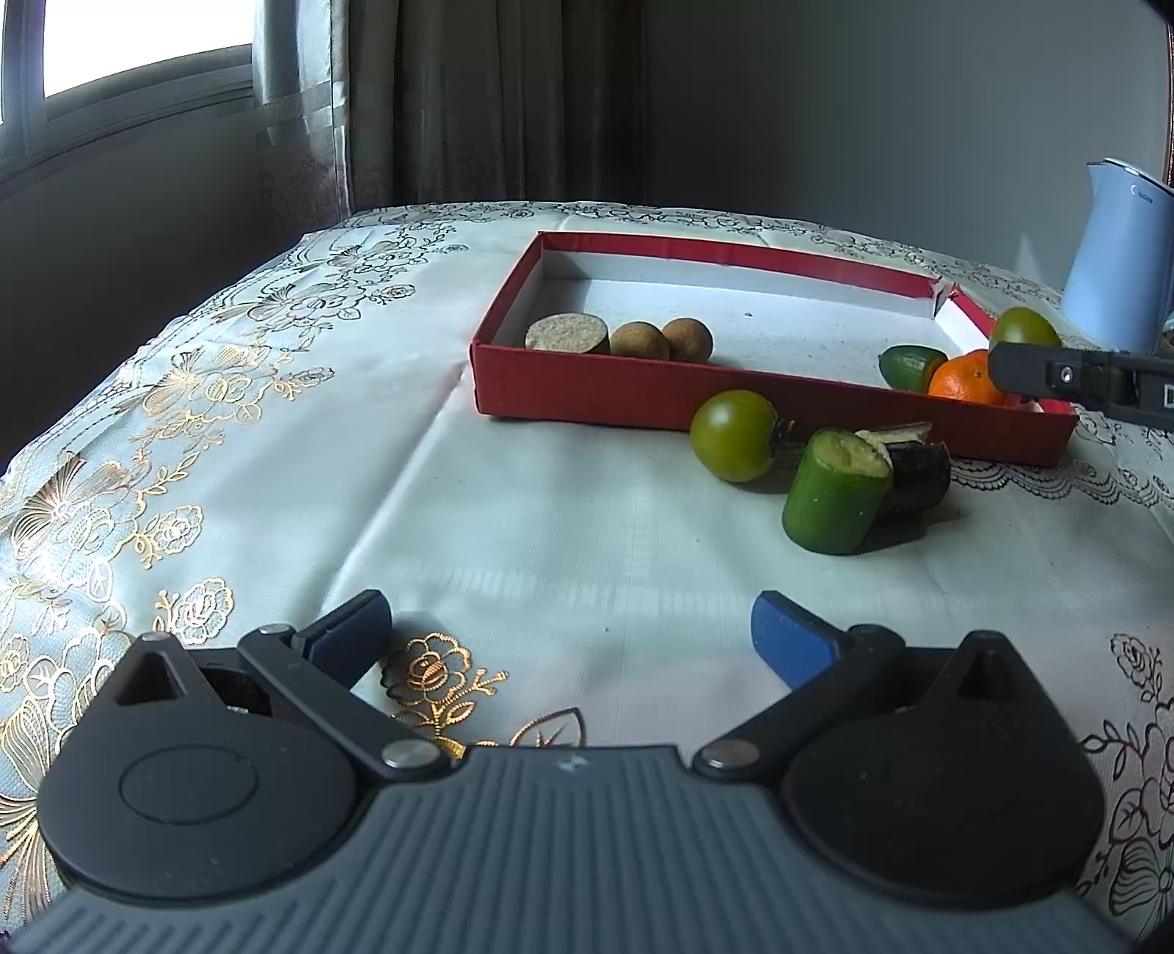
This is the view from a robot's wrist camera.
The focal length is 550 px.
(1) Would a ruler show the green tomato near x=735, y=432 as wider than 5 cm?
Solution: No.
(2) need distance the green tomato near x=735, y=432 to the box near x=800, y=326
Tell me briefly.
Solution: ~17.5 cm
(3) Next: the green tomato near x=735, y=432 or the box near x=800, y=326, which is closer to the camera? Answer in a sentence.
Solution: That's the green tomato.
